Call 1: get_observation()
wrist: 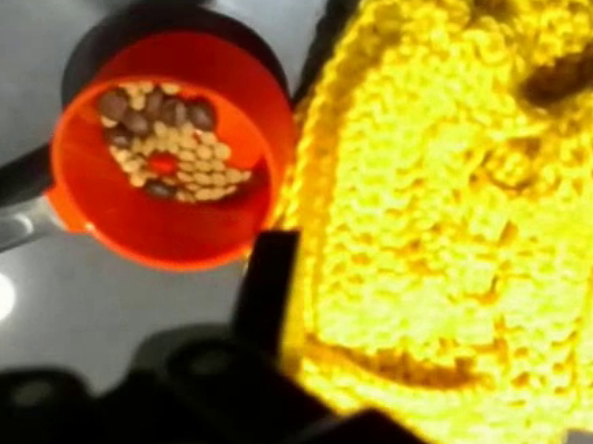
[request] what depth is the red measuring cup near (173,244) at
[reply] Approximately 28.5 cm.
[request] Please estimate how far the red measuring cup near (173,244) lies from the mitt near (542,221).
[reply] Approximately 10.3 cm.
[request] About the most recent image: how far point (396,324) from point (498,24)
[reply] Approximately 8.2 cm.
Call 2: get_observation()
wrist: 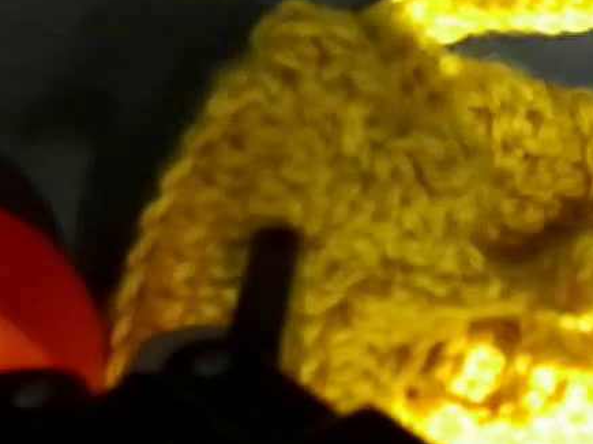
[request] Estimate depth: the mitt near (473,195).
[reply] Approximately 17.3 cm.
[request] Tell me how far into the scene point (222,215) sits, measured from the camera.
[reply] Approximately 16.7 cm.
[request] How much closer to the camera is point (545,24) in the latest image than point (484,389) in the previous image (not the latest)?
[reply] 5.5 cm.
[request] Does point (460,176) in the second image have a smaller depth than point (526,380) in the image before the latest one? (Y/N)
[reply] Y.
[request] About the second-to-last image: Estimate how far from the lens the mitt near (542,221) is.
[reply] Approximately 24.7 cm.
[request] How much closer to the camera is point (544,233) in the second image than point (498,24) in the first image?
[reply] 7.4 cm.
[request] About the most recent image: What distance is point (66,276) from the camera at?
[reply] Approximately 16.7 cm.
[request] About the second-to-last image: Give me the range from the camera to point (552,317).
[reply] Approximately 25.0 cm.
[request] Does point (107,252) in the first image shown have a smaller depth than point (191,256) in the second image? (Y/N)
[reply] N.
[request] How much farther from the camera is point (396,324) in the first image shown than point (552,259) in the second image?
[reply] 7.4 cm.
